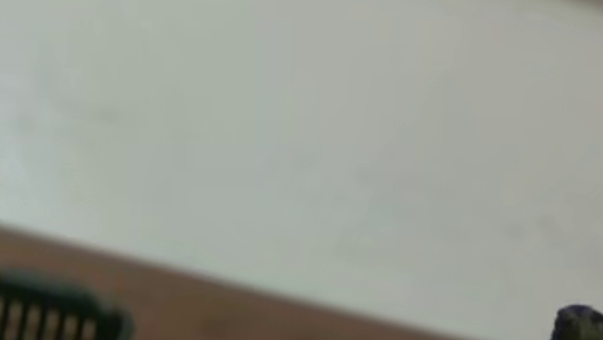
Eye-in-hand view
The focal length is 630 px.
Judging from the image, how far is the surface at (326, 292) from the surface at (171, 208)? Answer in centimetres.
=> Approx. 17.4 centimetres.
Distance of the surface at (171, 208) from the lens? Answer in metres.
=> Approx. 0.606 metres.
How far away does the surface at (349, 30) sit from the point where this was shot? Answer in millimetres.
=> Approx. 562 millimetres.
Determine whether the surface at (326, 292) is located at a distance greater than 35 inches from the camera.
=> Nope.
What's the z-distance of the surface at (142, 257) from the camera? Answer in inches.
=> Approx. 24.4 inches.
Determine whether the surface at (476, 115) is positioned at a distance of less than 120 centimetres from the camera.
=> Yep.
